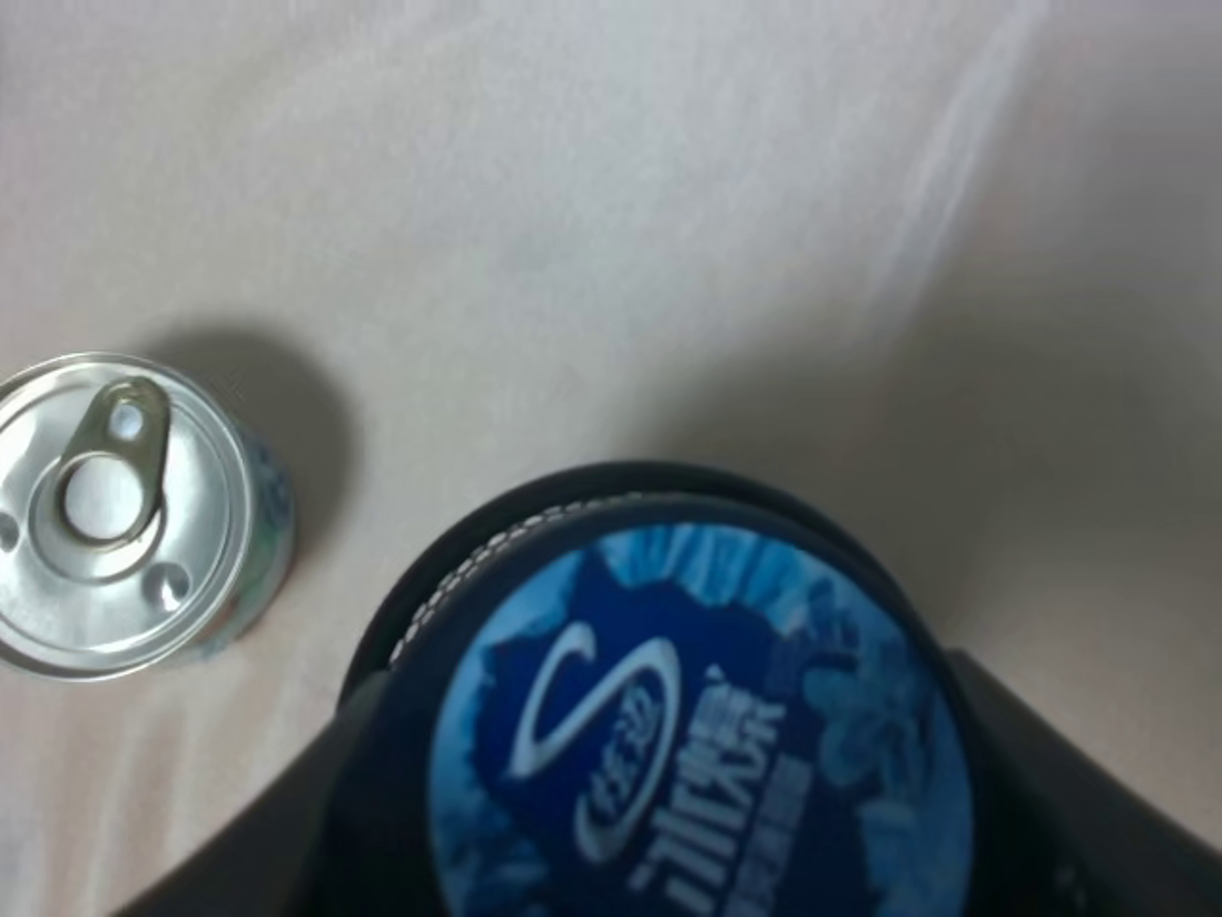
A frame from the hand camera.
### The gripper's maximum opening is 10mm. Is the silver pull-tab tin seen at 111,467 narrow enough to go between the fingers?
No.

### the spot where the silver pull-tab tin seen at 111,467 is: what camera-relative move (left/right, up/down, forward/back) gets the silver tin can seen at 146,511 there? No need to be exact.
8mm to the left / 9mm up / 2mm forward.

